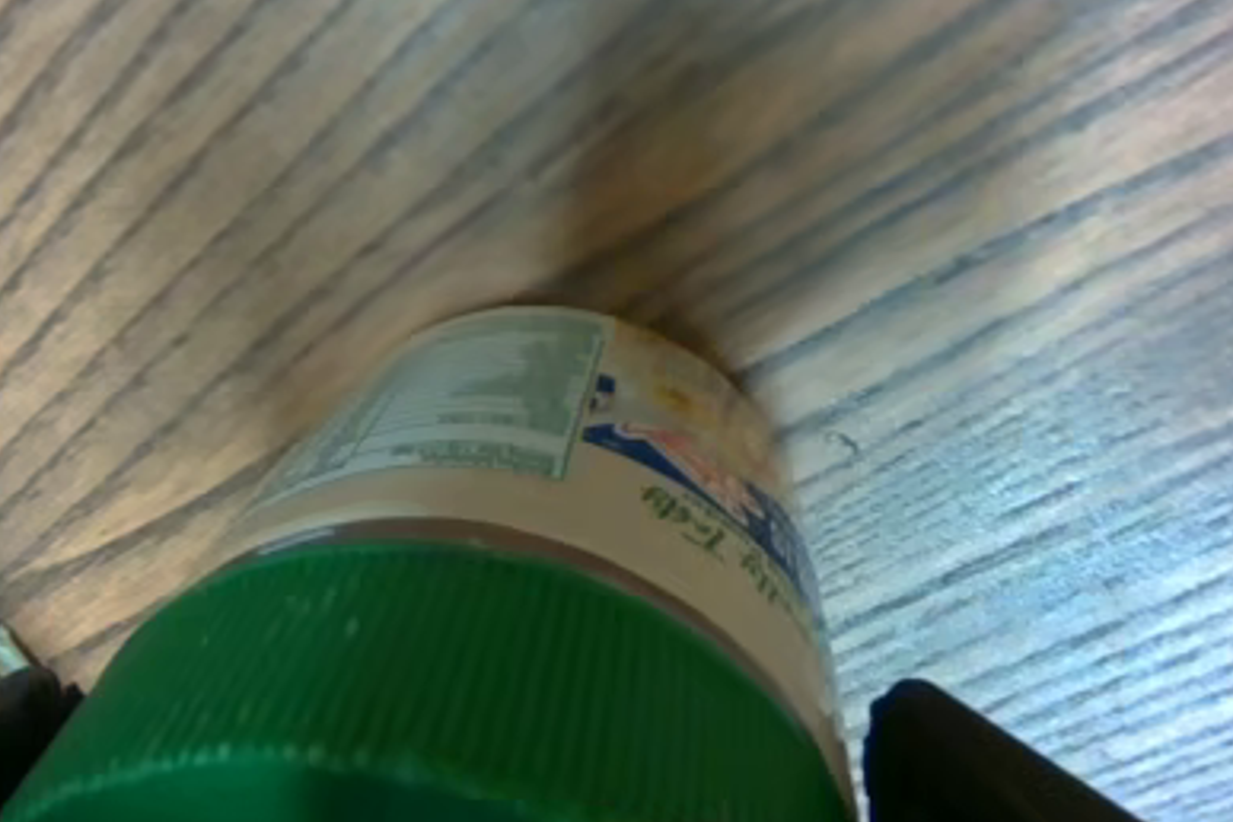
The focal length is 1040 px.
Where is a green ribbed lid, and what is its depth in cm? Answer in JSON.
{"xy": [409, 734], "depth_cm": 6.0}
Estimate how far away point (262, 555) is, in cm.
8.0
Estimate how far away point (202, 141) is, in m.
0.14
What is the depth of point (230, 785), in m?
0.06
